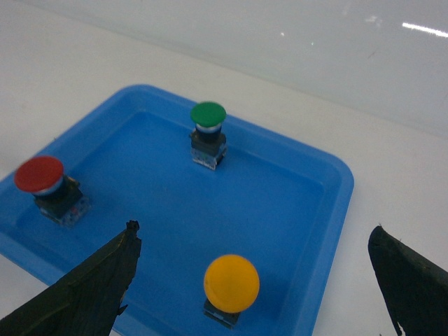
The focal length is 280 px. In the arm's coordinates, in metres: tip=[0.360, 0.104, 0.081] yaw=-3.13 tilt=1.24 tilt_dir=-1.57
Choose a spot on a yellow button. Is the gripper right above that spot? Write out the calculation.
Yellow button: pixel (231, 283)
Spot straight below the gripper: (236, 316)
Error right in the picture ≈ -0.003 m
Error up in the picture ≈ 0.020 m
Picture right, in the arm's axes = (cos(yaw), sin(yaw)) = (cos(-3.13), sin(-3.13)) = (-1.000, -0.012)
Picture up, in the arm's axes = (-sin(yaw), cos(yaw)) = (0.012, -1.000)
Move = error right × picture right + error up × picture up = -0.003 × (-1.000, -0.012) + 0.020 × (0.012, -1.000) = (0.003, -0.020) m
Target = tip + move = (0.360, 0.104) + (0.003, -0.020) = (0.363, 0.084) m
Length of the move = √(0.003² + (-0.020)²) = 0.02022 m
Lined up (within 0.02 m)? 0.02022 ≥ 0.02, so no
